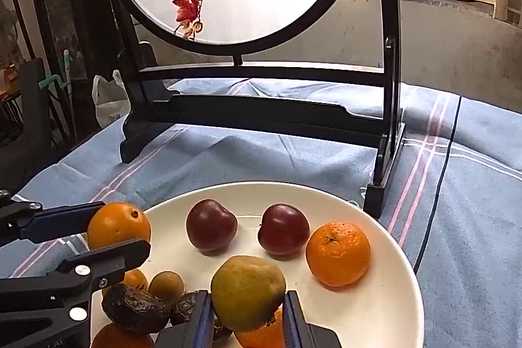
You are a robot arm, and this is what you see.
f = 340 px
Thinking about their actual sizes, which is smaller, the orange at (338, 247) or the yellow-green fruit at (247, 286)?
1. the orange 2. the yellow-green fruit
2.
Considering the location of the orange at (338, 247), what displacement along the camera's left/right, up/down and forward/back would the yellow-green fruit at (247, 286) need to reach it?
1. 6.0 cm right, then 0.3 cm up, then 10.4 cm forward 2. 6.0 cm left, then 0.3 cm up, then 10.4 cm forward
1.
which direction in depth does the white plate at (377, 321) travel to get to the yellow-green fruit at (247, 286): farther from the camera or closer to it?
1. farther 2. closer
2.
